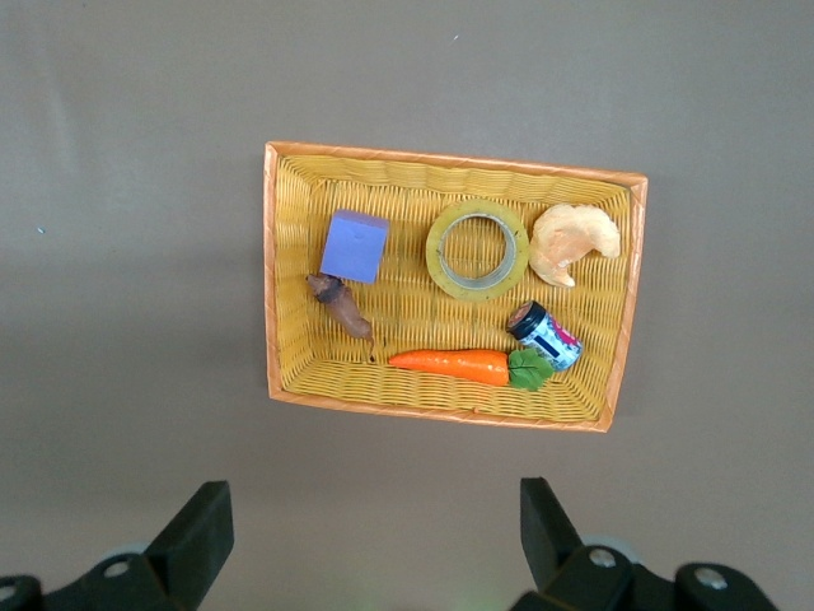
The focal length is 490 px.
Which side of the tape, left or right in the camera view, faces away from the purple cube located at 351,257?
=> right
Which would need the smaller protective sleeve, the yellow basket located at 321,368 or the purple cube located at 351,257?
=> the purple cube
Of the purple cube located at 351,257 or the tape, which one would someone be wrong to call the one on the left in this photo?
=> the tape
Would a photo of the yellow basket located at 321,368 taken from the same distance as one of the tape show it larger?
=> yes
